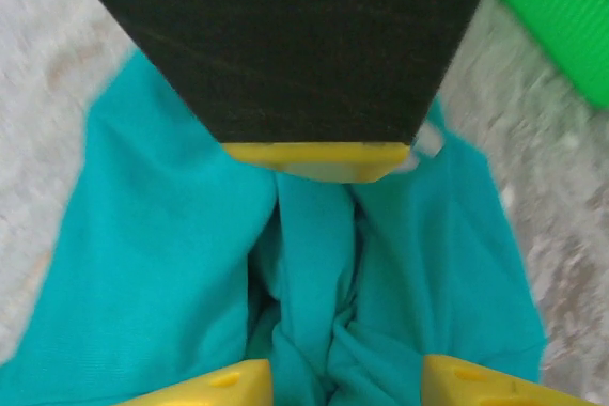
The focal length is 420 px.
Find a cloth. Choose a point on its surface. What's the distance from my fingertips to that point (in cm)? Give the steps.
Where the fingertips would meet: pixel (348, 377), depth ≈ 9.3 cm
Cloth: pixel (200, 262), depth ≈ 15.4 cm
Ahead = object depth − fingertip depth = 15.4 − 9.3 = 6.1 cm
Right of the fingertips ≈ -5.4 cm
Down from the fingertips ≈ -2.0 cm
Total distance = √(ahead² + right² + down²) = √(6.1² + (-5.4)² + (-2.0)²) = 8.4 cm
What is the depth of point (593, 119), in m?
0.38
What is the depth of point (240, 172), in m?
0.17
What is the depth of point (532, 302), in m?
0.24
